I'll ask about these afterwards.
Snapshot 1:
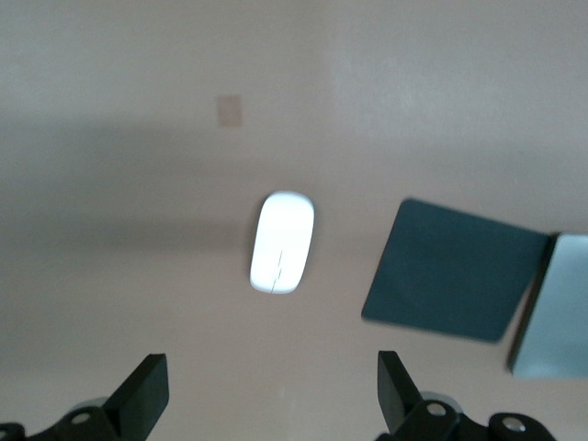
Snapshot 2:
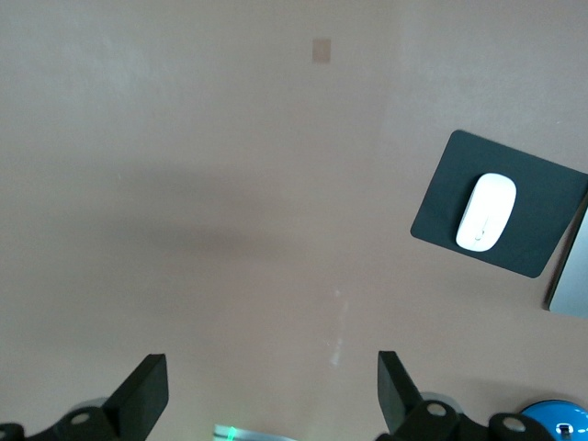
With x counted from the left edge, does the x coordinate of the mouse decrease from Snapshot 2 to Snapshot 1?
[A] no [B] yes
B
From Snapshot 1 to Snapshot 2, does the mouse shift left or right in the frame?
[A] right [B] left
A
